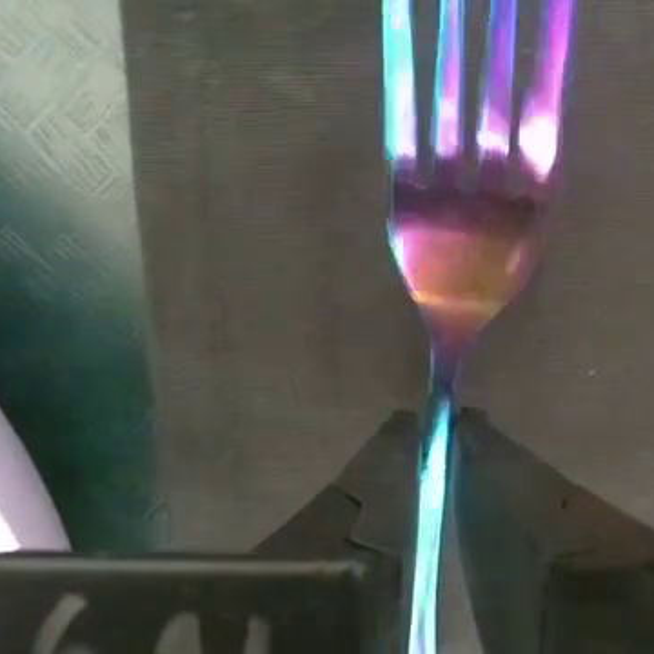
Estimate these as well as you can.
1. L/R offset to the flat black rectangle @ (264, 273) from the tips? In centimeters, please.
3.3 cm left
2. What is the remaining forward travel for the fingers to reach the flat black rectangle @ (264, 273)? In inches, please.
0.8 in
